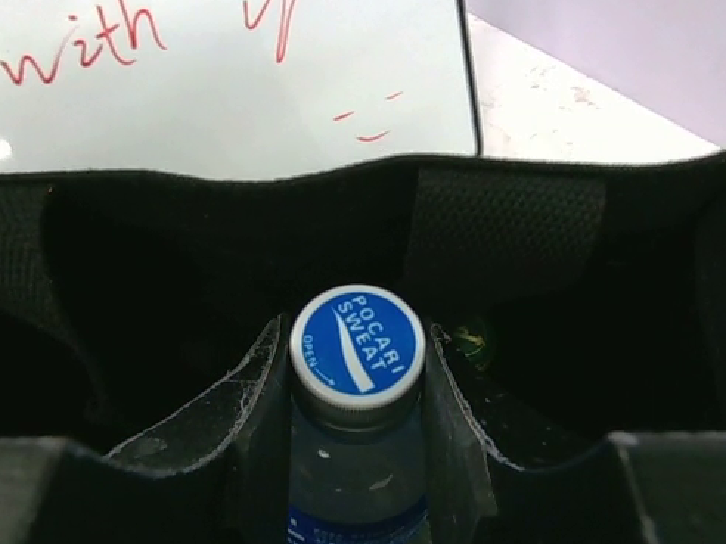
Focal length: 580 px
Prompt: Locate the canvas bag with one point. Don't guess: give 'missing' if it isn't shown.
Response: [534, 242]

